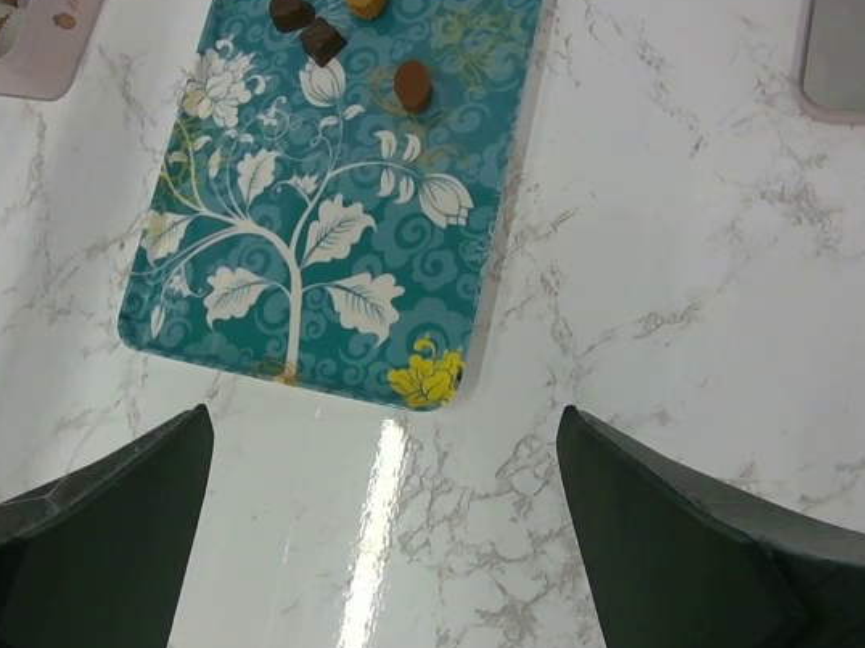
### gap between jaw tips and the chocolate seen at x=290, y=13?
Roughly 42.2 centimetres

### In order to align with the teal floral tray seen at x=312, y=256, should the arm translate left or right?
Left

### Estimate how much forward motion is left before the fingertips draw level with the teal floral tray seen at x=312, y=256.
Roughly 24.5 centimetres

